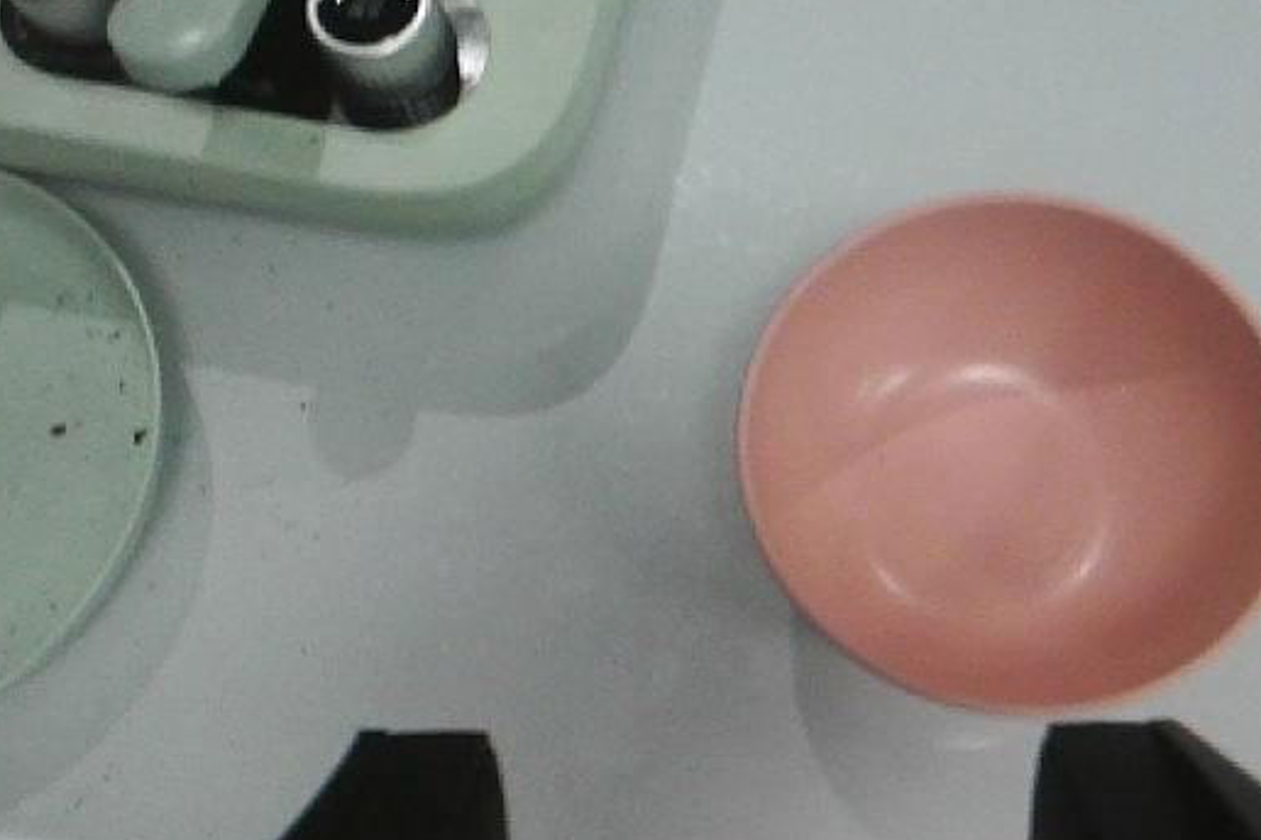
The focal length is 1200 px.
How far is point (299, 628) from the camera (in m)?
0.342
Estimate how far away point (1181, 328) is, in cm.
31.5
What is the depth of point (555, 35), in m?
0.325
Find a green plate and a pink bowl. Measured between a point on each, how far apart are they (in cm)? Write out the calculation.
Green plate: pixel (62, 360), depth ~ 35.8 cm
Pink bowl: pixel (1025, 470), depth ~ 33.6 cm
Gap in the image plane ~ 28.2 cm
Depth gap = 35.8 - 33.6 = 2.2 cm
Straight-line distance = sqrt(gap in the image plane**2 + depth gap**2) = sqrt(28.2**2 + 2.2**2) = 28.3 cm
